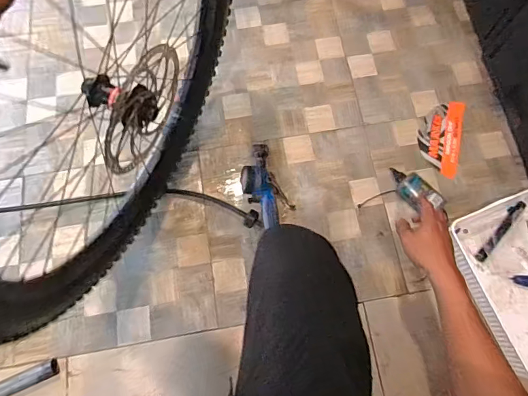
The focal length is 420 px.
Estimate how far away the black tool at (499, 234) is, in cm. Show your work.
Edge pixels: (522, 200), (476, 260)
True span across the line of sight ≈ 16.3 cm
Apparent span = √((522 - 476)² + (260 - 200)²) = 76 px
Depth = focal length · true span / apparent span = 420 · 16.3 / 76 = 90.1 cm
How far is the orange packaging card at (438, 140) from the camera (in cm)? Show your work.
Edge pixels: (457, 101), (448, 178)
True span across the line of sight ≈ 18.8 cm
Apparent span = √((457 - 448)² + (178 - 101)²) = 78 px
Depth = focal length · true span / apparent span = 420 · 18.8 / 78 = 101.2 cm
